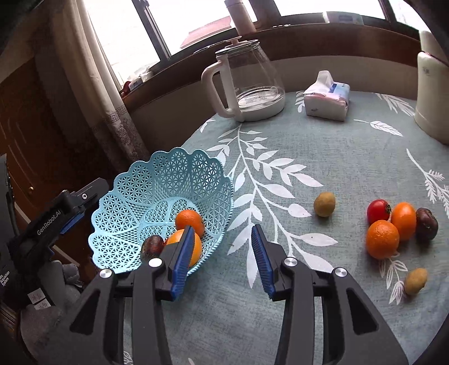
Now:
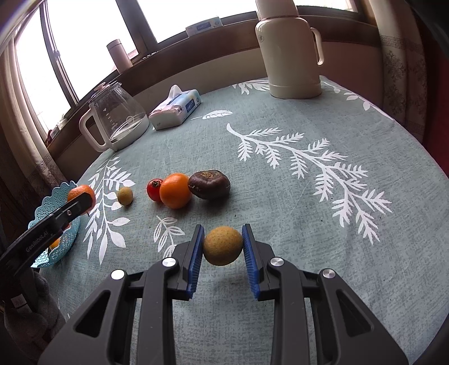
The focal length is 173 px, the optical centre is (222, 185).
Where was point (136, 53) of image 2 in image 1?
[255, 19]
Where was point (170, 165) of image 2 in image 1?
[369, 178]
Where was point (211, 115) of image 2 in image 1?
[379, 126]
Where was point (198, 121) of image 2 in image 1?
[370, 128]
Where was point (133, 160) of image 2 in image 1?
[299, 147]
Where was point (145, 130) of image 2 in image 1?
[282, 109]
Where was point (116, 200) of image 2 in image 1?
[294, 201]
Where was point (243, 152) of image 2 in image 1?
[430, 192]
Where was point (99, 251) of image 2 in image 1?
hidden
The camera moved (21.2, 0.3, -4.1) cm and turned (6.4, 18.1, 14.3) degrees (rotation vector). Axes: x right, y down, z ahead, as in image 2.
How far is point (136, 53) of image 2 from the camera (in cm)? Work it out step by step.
Same point in image 1: (255, 19)
Lens distortion: too large to triangulate
Depth ~ 53.6 cm
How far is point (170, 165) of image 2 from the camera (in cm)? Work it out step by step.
Same point in image 1: (369, 178)
Lens distortion: too large to triangulate
Depth ~ 26.5 cm
